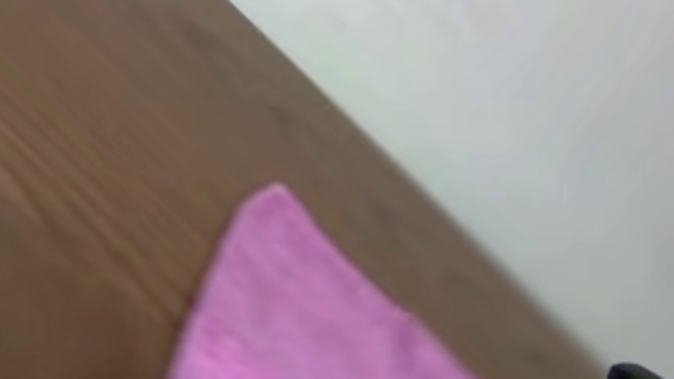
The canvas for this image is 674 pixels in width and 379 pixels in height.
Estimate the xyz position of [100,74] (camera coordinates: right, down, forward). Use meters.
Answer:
(-0.138, -0.067, 0.391)

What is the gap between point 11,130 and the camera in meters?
0.315

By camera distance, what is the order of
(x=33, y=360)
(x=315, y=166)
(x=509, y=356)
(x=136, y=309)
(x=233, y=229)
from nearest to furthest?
1. (x=33, y=360)
2. (x=136, y=309)
3. (x=233, y=229)
4. (x=315, y=166)
5. (x=509, y=356)

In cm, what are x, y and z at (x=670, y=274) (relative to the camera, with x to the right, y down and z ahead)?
(33.2, 8.4, 74.2)

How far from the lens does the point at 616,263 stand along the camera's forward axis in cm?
74.0

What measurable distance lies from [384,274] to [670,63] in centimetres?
33.6

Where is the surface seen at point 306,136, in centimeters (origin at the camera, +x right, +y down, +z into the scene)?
(-2.5, -4.2, 54.8)

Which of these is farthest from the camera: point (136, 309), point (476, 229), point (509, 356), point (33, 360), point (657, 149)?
point (476, 229)

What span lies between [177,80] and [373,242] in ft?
0.617

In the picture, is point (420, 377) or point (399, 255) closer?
point (420, 377)

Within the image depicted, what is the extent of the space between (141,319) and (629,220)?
55.1cm

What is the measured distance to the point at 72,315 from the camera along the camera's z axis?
281 millimetres

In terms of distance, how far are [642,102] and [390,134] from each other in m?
0.227

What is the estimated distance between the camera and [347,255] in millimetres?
485

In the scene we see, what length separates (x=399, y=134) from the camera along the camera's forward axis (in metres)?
0.686

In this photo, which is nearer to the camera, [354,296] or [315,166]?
[354,296]

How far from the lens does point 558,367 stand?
25.88 inches

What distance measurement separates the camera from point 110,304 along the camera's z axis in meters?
0.301

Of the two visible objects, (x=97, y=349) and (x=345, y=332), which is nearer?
(x=97, y=349)

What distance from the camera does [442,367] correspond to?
49.0 cm

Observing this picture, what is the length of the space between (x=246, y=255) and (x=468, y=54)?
0.339 m

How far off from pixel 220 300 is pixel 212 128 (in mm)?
134

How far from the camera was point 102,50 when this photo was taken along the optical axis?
15.98 inches
